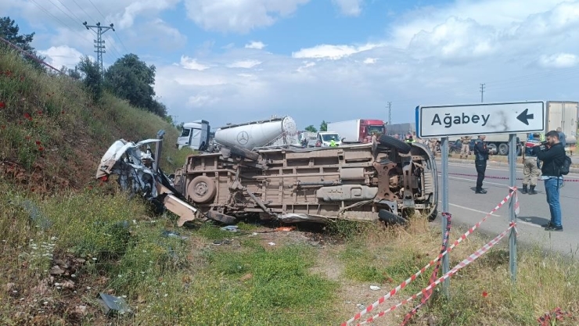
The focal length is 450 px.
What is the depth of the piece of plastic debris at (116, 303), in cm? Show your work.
Endpoints: (100, 301), (130, 308)
Actual size ≈ 29.5 cm
Size in the image = √((130 − 100)² + (308 − 301)²) = 31 px
Distance = focal length × actual size ÷ size in the image = 450 × 29.5 ÷ 31 = 428.2 cm
